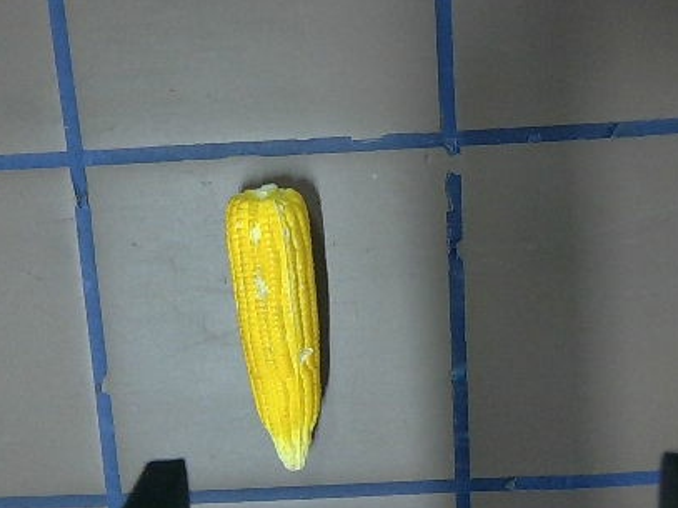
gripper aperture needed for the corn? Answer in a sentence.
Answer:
Edge to edge, the corn spans 48 mm.
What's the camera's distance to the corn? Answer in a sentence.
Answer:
The camera sees the corn at a depth of 454 mm.
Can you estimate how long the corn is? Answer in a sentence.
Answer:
The estimated length of the corn is 186 mm.
